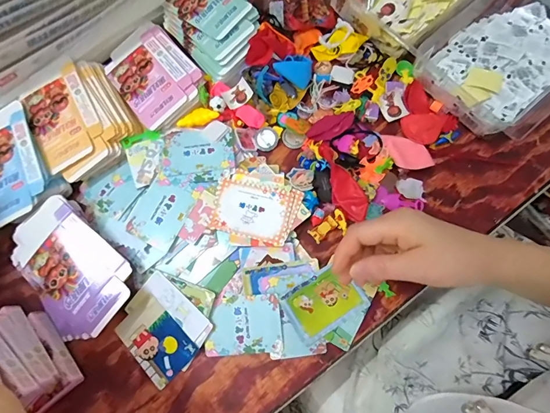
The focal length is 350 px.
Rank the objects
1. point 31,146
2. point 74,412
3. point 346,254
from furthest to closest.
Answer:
point 31,146
point 74,412
point 346,254

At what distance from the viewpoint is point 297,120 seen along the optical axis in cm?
45.2

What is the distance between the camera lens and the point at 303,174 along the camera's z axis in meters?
0.434

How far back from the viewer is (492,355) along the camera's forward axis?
346mm

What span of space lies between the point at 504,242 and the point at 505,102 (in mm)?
223

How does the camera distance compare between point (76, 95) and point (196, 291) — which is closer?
point (196, 291)

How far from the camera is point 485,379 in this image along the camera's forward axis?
339 millimetres

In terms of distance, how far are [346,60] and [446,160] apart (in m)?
0.182

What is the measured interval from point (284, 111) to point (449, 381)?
0.356 metres

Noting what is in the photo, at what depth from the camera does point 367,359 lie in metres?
0.443

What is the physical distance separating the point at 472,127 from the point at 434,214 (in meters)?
0.121

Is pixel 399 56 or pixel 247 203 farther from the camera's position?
pixel 399 56

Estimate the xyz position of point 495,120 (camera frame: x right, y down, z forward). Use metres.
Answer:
(0.262, -0.102, 0.420)

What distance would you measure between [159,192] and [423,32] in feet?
1.267

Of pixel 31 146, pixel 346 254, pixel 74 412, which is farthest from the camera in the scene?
pixel 31 146

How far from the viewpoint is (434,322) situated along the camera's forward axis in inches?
17.19

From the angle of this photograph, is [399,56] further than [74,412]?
Yes

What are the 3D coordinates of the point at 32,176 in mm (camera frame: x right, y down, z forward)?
(-286, -35, 418)

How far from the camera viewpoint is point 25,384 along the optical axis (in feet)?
1.043

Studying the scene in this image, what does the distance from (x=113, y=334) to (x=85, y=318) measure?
40mm

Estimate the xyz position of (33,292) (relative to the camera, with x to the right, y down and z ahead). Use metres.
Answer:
(-0.290, 0.104, 0.426)

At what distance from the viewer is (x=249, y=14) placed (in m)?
0.442

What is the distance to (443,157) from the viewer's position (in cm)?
43.6
